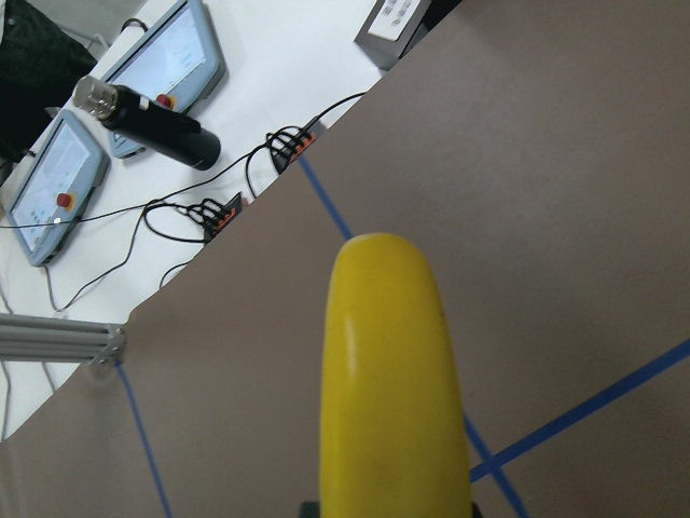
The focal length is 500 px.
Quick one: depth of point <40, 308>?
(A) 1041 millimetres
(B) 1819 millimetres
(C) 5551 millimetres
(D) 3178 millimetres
(A)
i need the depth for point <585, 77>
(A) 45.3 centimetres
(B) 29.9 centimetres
(A)
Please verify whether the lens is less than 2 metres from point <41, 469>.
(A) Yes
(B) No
(A)
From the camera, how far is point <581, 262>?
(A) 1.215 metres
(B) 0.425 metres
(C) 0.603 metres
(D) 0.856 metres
(B)
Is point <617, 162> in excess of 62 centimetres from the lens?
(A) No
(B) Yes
(A)
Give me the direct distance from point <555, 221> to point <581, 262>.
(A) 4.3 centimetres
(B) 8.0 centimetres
(A)
